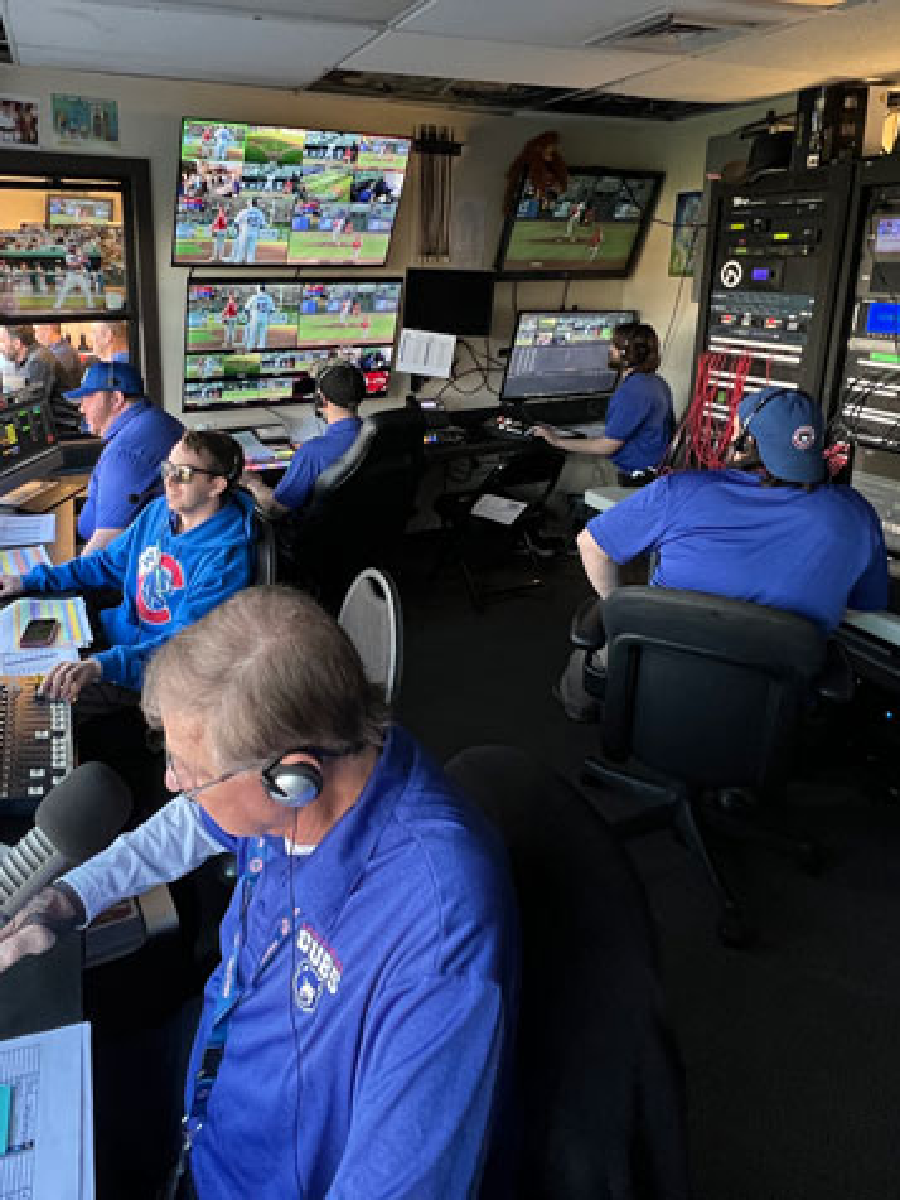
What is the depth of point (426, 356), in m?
4.95
